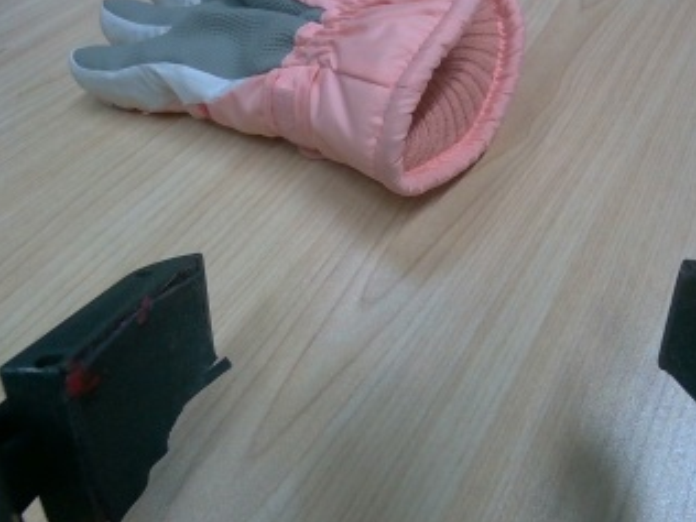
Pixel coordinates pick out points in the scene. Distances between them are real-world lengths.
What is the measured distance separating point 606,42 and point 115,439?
22.8 cm

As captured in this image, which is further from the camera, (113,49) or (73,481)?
(113,49)

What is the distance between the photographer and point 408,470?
111 millimetres

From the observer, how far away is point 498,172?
163 millimetres

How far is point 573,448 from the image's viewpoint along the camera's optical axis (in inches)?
4.18

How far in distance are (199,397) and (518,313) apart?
3.56 inches

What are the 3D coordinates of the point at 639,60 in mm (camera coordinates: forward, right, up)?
(187, 121, 83)

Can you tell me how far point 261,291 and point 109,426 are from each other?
84 millimetres

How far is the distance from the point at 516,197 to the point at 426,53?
0.055 m

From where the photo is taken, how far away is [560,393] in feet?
0.375

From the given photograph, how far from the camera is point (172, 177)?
193 mm

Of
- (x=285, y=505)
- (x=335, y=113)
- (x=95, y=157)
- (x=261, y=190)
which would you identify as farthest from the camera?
(x=95, y=157)

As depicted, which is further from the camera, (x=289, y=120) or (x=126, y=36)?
(x=126, y=36)

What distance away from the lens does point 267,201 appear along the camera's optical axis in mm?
176

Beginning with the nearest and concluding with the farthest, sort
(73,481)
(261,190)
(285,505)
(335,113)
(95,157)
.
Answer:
(73,481), (285,505), (335,113), (261,190), (95,157)

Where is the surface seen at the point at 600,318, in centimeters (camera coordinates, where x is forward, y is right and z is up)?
(12.4, 6.9, -1.6)

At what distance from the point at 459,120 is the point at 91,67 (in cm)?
16.4

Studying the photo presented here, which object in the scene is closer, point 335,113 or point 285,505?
point 285,505

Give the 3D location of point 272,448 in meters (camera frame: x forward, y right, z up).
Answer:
(0.121, -0.019, -0.047)

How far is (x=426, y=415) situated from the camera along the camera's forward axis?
118 millimetres

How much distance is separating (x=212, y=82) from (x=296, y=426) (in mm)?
133

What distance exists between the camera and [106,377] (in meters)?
0.068

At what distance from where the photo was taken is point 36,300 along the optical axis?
16.7cm
